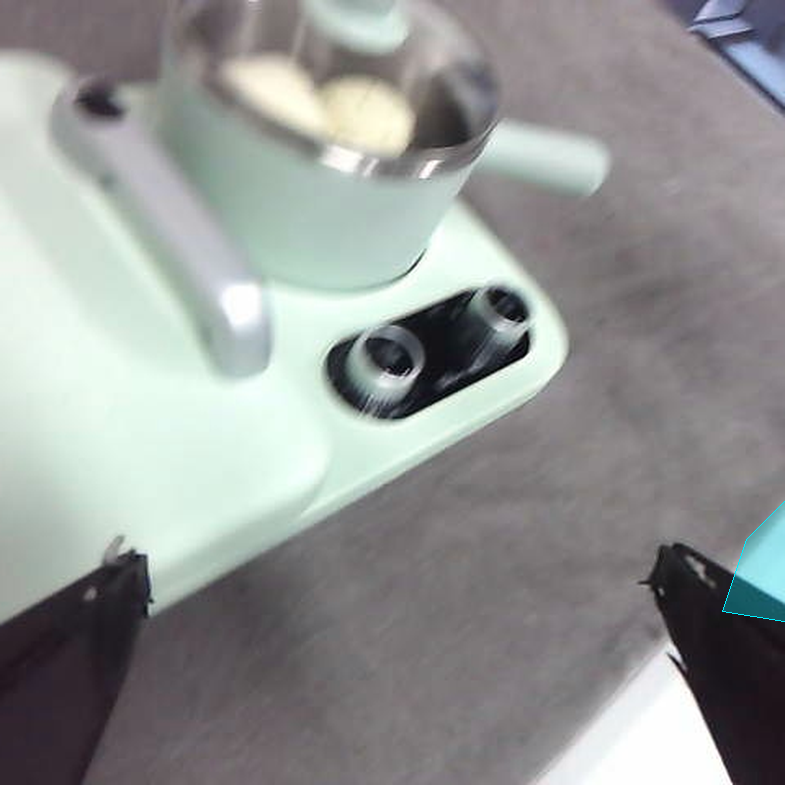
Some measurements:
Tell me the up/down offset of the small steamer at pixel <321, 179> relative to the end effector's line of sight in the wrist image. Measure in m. Up: 0.046 metres
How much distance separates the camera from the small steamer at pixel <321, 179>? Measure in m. 0.307 metres
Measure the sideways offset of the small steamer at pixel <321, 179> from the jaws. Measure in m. Left: 0.035 metres
